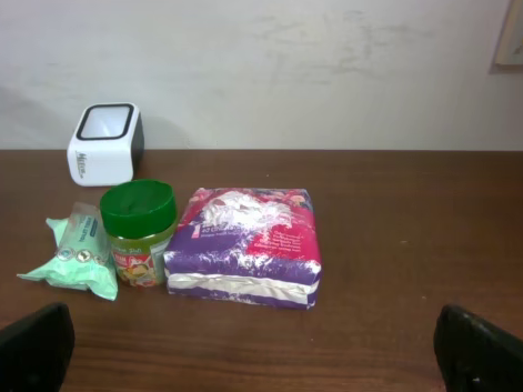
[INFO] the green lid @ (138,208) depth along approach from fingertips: 20.2 centimeters
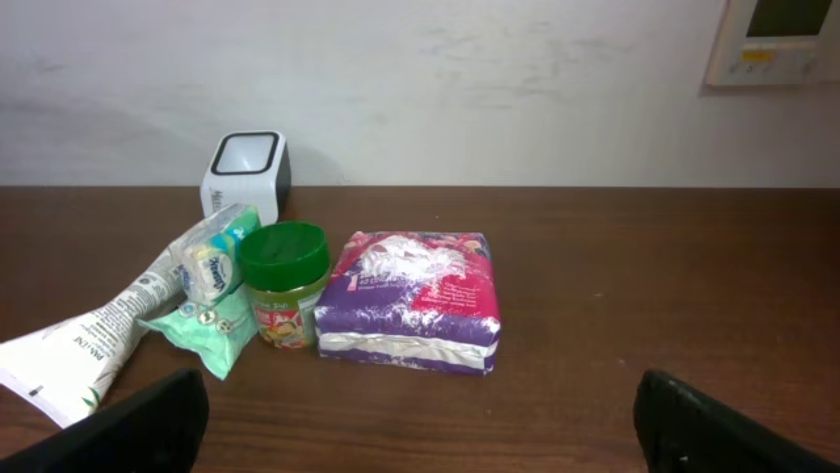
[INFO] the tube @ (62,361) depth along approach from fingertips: 14.4 centimeters
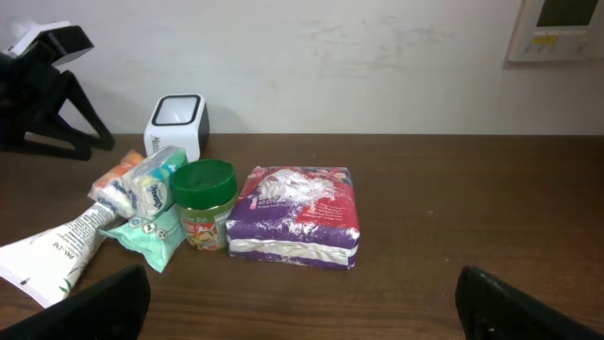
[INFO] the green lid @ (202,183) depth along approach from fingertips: 20.2 centimeters
